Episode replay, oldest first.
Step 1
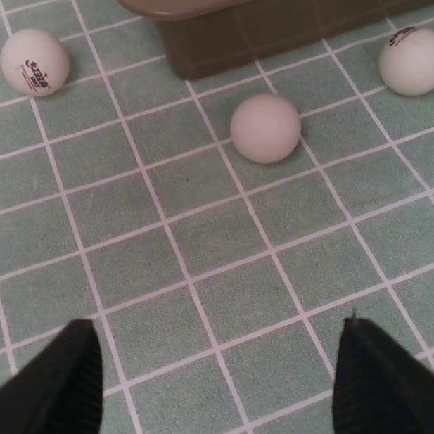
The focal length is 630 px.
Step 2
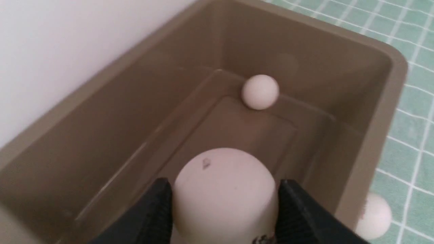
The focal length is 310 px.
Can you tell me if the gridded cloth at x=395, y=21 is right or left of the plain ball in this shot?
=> right
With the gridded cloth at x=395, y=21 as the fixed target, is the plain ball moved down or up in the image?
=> up
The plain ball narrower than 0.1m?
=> yes
